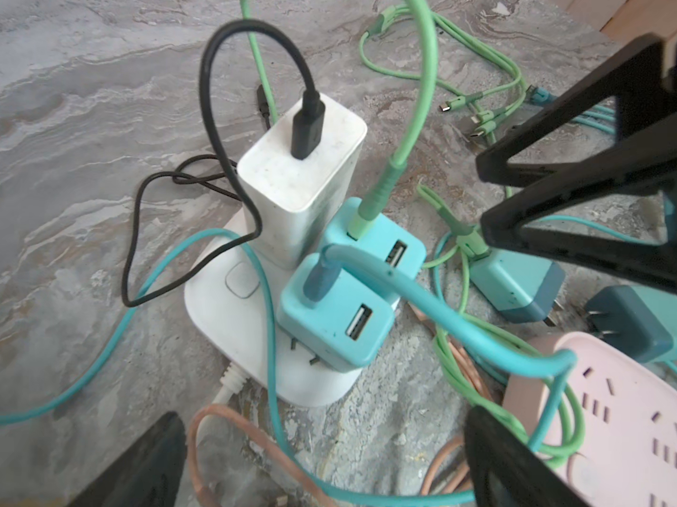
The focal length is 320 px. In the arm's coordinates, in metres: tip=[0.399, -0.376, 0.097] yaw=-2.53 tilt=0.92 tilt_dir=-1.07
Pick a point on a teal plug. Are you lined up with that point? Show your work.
Teal plug: pixel (388, 242)
Where the gripper would land if it went straight down: (300, 418)
Error right in the image: about 0.028 m
Error up in the image: about 0.061 m
Image right, in the arm's axes = (cos(yaw), sin(yaw)) = (cos(-2.53), sin(-2.53)) = (-0.819, -0.574)
Image up, in the arm's axes = (-sin(yaw), cos(yaw)) = (0.574, -0.819)
Move = error right * image right + error up * image up = 0.028 * (-0.819, -0.574) + 0.061 * (0.574, -0.819) = (0.012, -0.066) m
Target = tip + move = (0.399, -0.376) + (0.012, -0.066) = (0.411, -0.442) m
Length of the move = sqrt(0.012^2 + (-0.066)^2) = 0.067 m
Lined up (within 0.02 m)? 0.067 >= 0.02, so no
